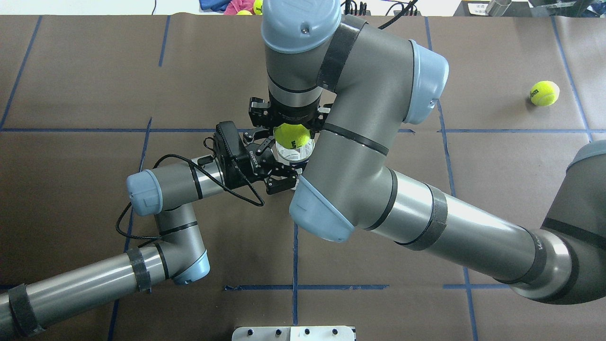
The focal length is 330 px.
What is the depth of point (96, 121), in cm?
89.8
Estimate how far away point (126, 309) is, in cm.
73.5
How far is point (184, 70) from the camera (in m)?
0.964
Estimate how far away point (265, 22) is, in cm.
31.7
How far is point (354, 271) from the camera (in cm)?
76.9
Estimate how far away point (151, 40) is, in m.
0.997
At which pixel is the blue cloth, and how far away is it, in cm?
(218, 5), 117.3 cm
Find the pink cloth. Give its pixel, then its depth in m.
(240, 5), 1.159 m
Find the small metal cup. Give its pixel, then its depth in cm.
(494, 7), 107.7 cm
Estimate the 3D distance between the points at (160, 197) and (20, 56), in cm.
83.0
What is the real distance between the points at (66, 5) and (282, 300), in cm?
127.8
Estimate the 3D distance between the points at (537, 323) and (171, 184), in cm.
82.3
